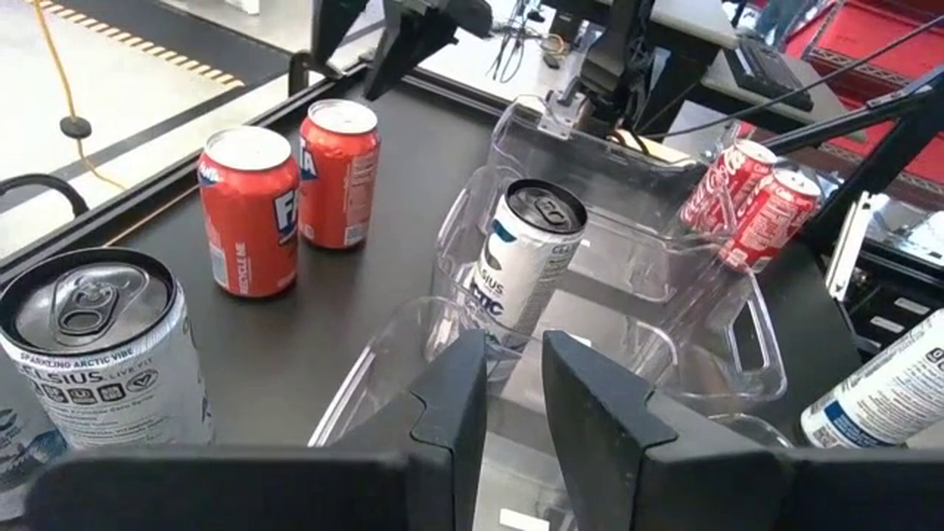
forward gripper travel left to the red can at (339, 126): 30.0 centimeters
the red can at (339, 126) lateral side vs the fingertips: left
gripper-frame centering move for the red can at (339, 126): 12.0 centimeters to the left, 3.4 centimeters up
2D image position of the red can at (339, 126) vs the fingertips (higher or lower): higher
